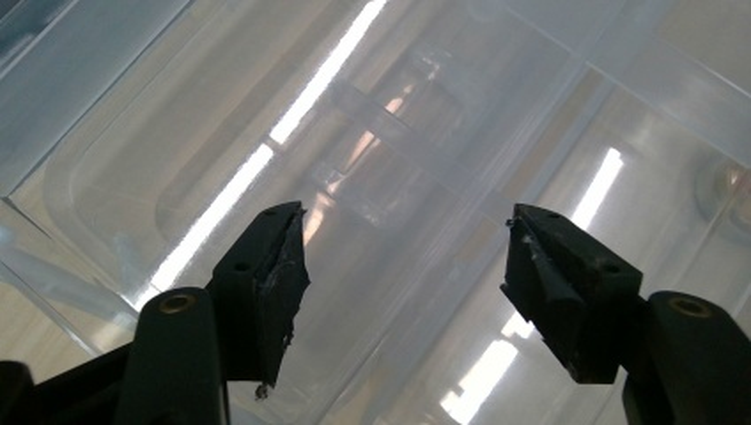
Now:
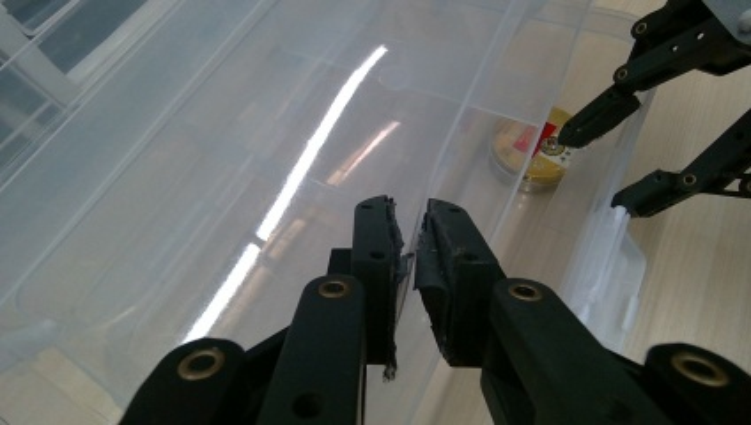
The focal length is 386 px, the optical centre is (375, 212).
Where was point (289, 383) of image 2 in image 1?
on the gripper
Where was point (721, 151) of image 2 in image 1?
moved
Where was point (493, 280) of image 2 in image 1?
on the gripper
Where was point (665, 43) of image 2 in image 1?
out of view
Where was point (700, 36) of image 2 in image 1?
out of view
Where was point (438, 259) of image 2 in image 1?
on the gripper
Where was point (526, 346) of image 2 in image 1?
on the gripper
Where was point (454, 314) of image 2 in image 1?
on the gripper
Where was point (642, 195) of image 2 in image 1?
moved
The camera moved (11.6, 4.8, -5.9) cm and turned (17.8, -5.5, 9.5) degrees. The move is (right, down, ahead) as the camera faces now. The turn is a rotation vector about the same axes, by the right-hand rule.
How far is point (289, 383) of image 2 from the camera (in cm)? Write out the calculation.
Match in image 1: it moves with the camera, so can't triangulate
Estimated depth ≈ 5.2 cm
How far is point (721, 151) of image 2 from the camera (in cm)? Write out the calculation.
Match in image 1: it moved, so can't triangulate
Estimated depth ≈ 16.1 cm
